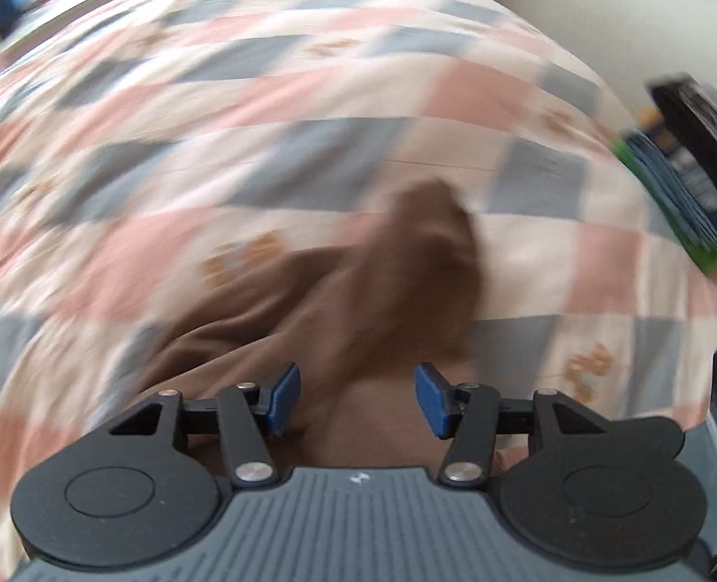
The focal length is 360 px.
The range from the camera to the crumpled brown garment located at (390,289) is 26.0 centimeters.
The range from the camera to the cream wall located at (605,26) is 94.3 centimeters.
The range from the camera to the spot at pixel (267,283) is 29.8 centimeters.
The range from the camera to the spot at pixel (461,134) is 39.0 centimeters.
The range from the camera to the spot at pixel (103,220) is 33.7 centimeters.
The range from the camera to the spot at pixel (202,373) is 23.8 centimeters.
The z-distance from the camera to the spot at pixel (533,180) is 39.0 centimeters.
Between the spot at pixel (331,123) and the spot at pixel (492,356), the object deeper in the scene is the spot at pixel (331,123).
